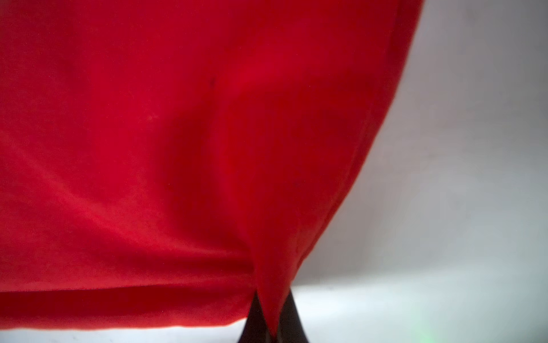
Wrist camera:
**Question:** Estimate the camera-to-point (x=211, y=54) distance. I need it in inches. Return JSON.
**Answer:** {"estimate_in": 2.3}

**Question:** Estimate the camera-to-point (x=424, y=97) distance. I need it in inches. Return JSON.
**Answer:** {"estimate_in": 2.6}

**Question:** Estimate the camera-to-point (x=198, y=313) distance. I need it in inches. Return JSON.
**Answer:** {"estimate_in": 4.0}

